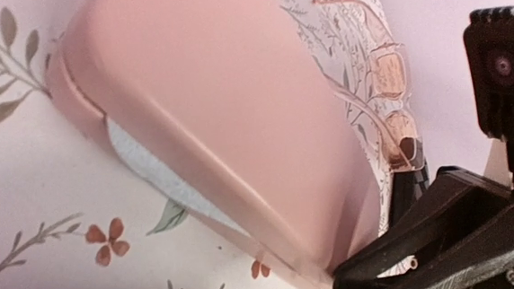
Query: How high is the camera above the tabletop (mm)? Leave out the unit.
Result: 75
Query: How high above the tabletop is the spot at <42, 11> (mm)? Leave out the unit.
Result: 0
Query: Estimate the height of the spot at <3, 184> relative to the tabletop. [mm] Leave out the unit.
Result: 0
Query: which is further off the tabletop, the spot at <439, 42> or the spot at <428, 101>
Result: spot at <439, 42>
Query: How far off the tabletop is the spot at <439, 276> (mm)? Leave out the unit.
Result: 69
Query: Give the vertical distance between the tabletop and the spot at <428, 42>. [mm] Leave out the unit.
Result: 68
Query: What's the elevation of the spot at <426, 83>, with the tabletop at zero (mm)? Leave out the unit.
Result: 42
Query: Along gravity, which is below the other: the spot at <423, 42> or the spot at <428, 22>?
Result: spot at <423, 42>
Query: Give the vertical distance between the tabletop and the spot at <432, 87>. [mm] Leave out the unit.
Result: 54
